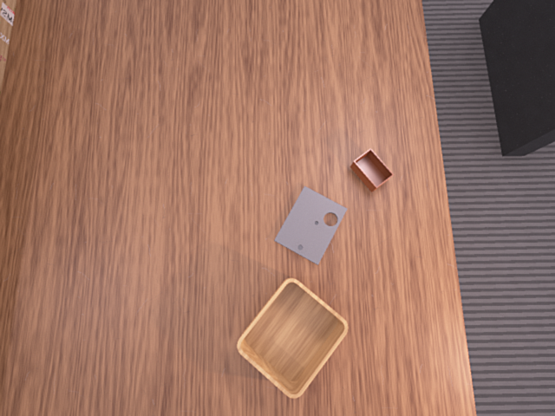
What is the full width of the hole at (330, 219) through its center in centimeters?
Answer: 3.1
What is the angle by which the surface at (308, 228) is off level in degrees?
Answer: 0
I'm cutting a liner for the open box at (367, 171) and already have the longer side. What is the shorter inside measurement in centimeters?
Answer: 4.5
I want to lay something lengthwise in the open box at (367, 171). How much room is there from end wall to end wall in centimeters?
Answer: 7.2
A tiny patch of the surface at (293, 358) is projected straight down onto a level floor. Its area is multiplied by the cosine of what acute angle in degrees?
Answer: 0
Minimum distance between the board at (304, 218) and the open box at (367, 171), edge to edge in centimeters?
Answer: 6.9
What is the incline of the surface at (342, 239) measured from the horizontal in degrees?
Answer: 0
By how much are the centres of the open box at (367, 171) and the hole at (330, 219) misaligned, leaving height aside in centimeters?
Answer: 14.1
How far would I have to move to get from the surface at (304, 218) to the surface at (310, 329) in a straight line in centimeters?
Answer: 23.0
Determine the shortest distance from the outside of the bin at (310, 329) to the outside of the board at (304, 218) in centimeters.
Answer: 4.9
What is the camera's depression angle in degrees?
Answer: 78
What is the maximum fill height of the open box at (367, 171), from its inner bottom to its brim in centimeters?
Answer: 3.6
